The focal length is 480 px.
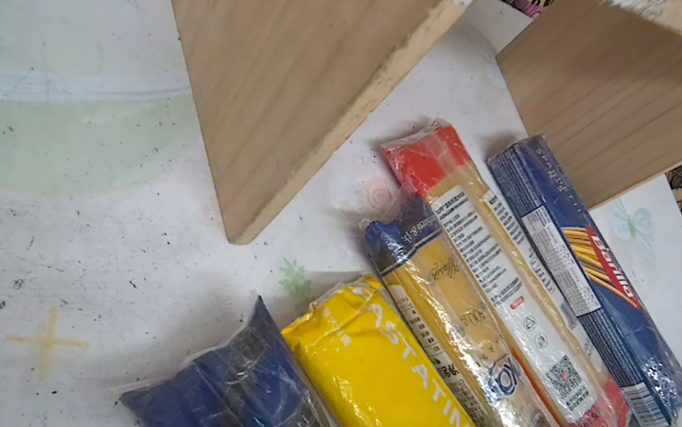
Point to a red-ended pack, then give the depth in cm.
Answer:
[493,251], 38.2 cm

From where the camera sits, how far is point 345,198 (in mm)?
361

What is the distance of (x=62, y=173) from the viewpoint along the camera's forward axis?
25.3 centimetres

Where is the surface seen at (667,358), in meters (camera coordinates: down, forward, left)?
(0.122, 0.430, -0.289)

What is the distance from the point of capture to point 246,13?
0.258 metres

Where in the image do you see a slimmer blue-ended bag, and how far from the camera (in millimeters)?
(449, 310), 322 millimeters

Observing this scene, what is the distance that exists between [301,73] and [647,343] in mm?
389

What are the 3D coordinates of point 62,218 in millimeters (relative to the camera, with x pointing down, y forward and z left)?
(3, 243, 142)

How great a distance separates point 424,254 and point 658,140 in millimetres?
274

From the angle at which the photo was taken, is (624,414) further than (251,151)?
Yes

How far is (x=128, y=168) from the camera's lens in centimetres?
27.5

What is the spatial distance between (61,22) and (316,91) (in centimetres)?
18.3

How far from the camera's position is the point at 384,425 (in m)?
0.263

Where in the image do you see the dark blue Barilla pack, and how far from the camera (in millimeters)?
(583, 266), 439 millimeters

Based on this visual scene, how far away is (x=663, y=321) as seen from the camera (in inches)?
21.77

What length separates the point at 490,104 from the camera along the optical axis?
540 mm

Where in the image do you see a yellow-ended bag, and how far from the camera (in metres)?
[396, 417], 0.267 metres

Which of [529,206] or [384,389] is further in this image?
[529,206]

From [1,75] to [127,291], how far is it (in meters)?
0.127

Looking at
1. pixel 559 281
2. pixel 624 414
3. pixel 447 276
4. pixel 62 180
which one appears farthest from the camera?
pixel 559 281

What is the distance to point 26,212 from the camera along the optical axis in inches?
9.24
